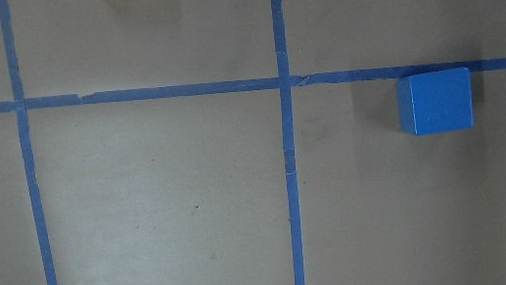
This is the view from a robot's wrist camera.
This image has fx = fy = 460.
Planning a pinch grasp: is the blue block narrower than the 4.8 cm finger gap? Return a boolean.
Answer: False
